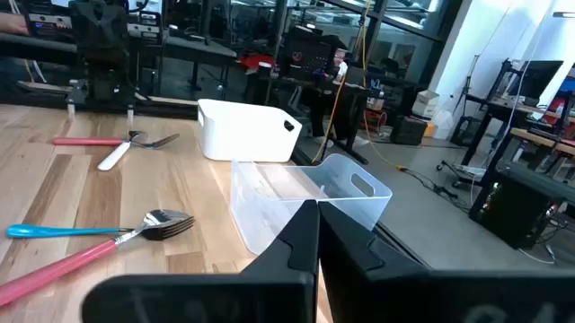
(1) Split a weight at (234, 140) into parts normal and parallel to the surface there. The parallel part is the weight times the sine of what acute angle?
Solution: 85°.
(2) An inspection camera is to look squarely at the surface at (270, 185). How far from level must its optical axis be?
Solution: 89°.
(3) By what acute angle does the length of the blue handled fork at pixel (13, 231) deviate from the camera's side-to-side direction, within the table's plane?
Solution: 19°.
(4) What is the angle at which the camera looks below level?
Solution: 23°.
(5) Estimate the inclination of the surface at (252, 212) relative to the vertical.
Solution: 3°.
